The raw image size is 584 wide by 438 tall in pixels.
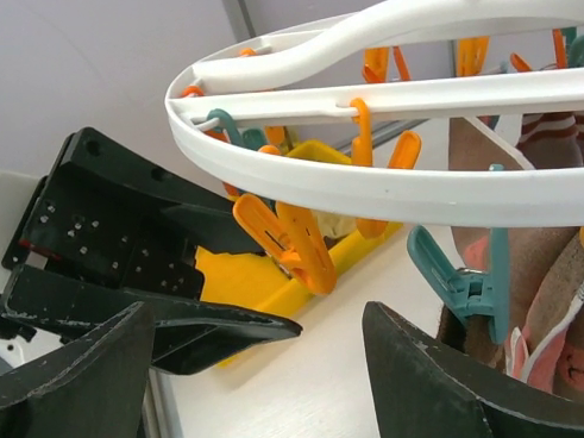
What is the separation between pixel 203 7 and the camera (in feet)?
2.269

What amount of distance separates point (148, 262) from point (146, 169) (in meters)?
0.049

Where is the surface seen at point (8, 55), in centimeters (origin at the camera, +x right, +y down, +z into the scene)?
(-38.4, -22.2, 62.2)

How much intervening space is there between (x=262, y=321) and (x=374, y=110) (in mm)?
101

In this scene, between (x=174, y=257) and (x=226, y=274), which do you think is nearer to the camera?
(x=174, y=257)

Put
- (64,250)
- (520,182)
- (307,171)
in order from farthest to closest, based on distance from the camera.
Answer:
(64,250), (307,171), (520,182)

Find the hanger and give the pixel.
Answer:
(389, 174)

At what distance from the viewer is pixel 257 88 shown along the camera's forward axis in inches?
10.92

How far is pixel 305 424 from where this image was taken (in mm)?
535

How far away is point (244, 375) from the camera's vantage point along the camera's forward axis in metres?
0.606

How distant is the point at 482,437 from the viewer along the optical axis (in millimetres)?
65

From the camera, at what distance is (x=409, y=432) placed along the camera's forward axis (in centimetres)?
9.8

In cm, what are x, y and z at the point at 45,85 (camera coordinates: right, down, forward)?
(-35.3, -19.2, 66.0)

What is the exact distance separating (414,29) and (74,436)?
0.247 meters

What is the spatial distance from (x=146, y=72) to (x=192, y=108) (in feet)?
1.779

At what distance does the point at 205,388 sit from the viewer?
609mm

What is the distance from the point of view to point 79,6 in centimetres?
62.8
